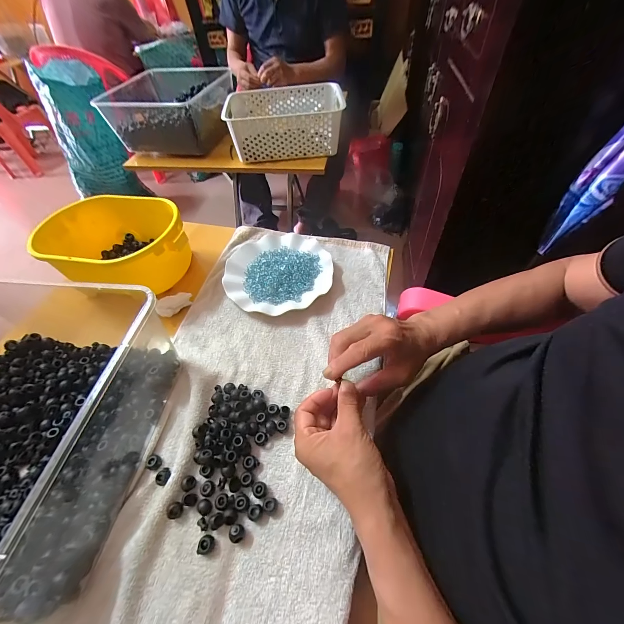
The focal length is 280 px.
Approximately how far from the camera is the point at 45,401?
36.7 centimetres

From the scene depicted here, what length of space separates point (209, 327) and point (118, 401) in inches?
5.95

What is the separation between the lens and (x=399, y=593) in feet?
0.701

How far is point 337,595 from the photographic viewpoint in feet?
0.853

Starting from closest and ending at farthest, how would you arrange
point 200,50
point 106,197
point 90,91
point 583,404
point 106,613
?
point 583,404, point 106,613, point 106,197, point 90,91, point 200,50

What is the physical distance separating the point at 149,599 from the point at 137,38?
2.146 m

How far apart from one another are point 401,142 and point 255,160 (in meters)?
1.038

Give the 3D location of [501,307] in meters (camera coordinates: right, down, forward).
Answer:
(0.242, -0.006, 0.363)

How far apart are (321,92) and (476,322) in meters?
0.808

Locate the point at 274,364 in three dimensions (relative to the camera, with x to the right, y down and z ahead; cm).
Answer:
(-5.3, 7.5, 40.5)

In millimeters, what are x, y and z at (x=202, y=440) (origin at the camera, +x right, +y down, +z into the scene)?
(-130, 152, 338)

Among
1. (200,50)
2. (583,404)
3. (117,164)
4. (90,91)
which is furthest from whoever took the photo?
(200,50)

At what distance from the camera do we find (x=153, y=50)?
4.186 feet

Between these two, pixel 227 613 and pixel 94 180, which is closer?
pixel 227 613

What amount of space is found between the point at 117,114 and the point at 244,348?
2.615 feet

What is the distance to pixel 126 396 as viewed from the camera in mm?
372

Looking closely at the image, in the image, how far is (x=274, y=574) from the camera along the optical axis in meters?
0.272

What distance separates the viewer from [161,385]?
0.367 m

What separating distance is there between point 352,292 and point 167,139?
2.437ft

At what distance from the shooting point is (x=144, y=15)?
6.270 feet

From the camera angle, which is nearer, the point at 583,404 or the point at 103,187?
the point at 583,404

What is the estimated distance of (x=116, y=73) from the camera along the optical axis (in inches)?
52.71

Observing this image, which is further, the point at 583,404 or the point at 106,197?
the point at 106,197
